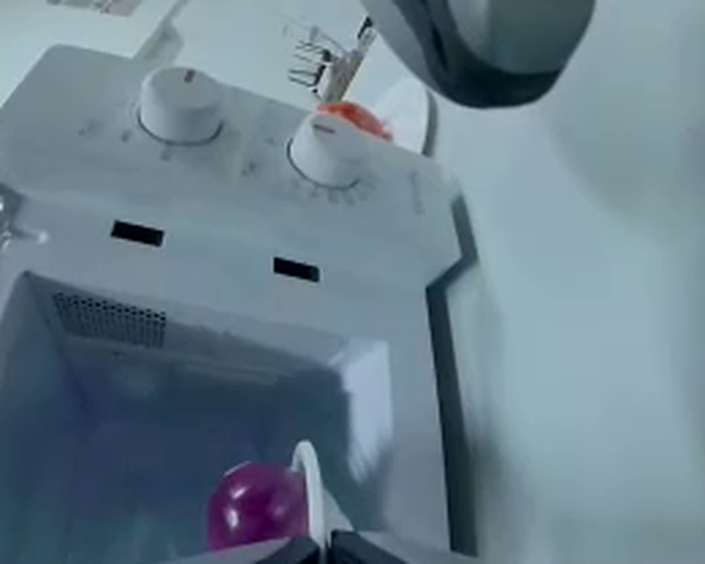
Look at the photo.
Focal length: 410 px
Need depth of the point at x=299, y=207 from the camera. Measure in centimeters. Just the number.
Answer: 19.8
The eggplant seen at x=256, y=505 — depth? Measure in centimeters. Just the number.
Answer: 13.4
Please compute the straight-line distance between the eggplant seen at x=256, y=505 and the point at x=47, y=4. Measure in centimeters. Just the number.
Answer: 326.5
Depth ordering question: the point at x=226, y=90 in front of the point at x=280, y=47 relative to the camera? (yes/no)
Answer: yes
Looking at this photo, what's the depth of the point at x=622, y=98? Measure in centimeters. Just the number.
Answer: 17.0
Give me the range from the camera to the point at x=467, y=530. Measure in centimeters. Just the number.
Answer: 18.5
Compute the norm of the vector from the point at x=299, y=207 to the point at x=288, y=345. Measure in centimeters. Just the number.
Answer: 7.3
